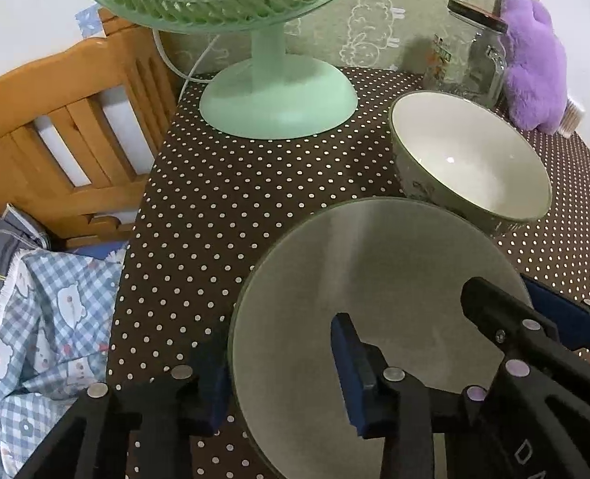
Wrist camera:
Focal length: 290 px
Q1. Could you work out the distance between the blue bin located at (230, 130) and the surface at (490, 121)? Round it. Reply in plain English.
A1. I can't tell, because I don't see any blue bin.

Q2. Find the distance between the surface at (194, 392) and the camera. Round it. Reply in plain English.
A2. Roughly 7 centimetres from the viewpoint.

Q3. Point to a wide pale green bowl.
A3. (376, 282)

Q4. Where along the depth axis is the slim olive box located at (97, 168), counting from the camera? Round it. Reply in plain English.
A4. I can't spot any slim olive box.

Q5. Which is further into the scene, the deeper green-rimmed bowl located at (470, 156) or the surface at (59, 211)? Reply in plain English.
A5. That's the surface at (59, 211).

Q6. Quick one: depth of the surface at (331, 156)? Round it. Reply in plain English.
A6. Approximately 23 centimetres.

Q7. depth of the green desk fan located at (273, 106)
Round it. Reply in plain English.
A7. About 24 centimetres.

